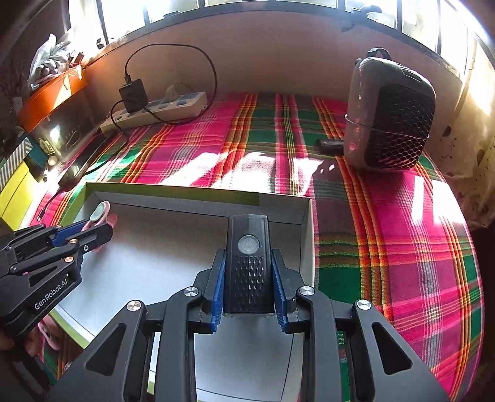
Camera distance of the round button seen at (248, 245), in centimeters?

Around 10.9 cm

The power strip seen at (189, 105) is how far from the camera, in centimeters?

Around 28.5 cm

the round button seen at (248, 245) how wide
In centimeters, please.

Around 1.2 cm

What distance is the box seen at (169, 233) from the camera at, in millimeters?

Around 159 mm

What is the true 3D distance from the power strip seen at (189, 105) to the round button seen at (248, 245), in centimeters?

Around 28.3 cm

